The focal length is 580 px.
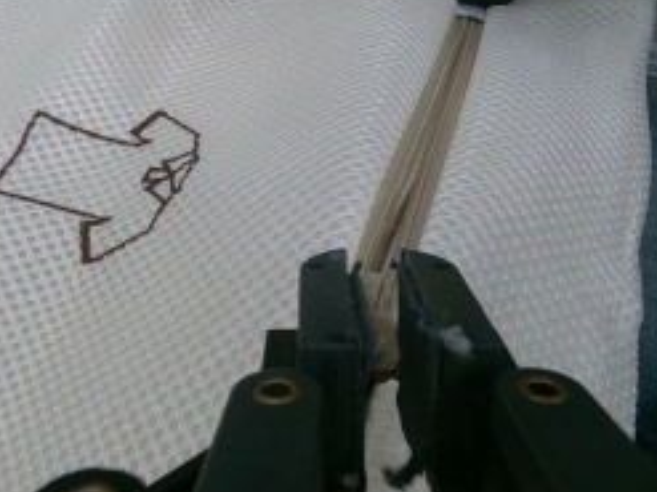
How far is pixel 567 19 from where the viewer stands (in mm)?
232

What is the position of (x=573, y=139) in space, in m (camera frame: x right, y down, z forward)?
(0.082, -0.036, 0.194)

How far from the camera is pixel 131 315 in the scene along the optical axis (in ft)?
0.544

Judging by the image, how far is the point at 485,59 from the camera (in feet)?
0.725

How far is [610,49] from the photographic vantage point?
0.726 feet

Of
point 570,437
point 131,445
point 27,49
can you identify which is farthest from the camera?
point 27,49

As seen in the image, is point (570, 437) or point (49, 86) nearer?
point (570, 437)

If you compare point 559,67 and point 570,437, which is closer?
point 570,437

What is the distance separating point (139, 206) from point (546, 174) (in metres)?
0.130

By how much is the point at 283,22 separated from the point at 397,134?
7.5 cm

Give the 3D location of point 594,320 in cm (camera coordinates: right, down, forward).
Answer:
(7.3, 2.0, 15.7)

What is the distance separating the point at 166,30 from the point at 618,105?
0.556 ft

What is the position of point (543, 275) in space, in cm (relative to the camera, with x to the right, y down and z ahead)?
(6.1, 0.8, 16.4)

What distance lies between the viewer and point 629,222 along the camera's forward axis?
175mm

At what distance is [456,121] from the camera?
0.200 m

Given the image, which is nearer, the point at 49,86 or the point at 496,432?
the point at 496,432

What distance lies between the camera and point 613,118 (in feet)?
0.657

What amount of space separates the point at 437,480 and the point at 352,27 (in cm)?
19.7

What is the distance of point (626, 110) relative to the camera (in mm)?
203

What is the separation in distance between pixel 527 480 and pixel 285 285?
0.372 ft

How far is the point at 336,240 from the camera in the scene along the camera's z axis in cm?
17.5

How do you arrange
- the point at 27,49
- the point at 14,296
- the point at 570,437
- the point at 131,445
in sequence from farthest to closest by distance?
the point at 27,49 > the point at 14,296 > the point at 131,445 > the point at 570,437

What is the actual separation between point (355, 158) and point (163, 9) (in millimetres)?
102
